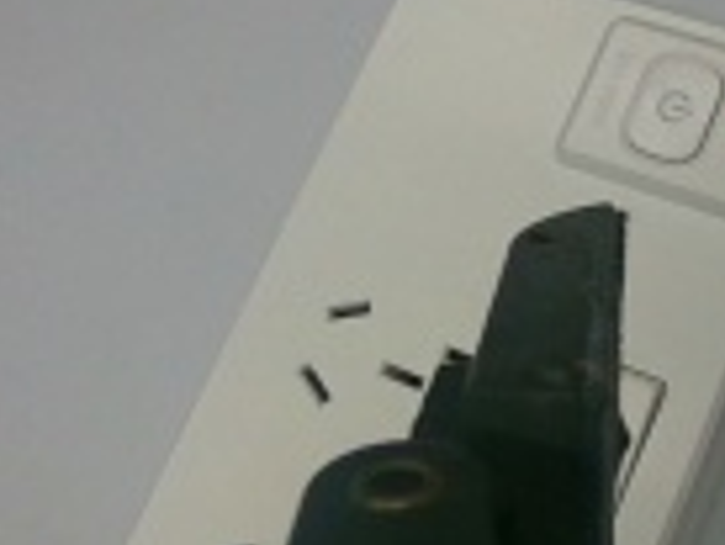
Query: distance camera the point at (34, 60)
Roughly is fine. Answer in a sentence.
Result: The depth at the point at (34, 60) is 28 cm.
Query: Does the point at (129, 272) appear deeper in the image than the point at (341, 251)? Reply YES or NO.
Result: YES.
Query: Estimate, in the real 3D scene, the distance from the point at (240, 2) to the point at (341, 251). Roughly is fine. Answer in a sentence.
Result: A straight line from the point at (240, 2) to the point at (341, 251) would be 8 cm long.
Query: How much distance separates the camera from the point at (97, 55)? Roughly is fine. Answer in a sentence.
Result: The depth at the point at (97, 55) is 27 cm.
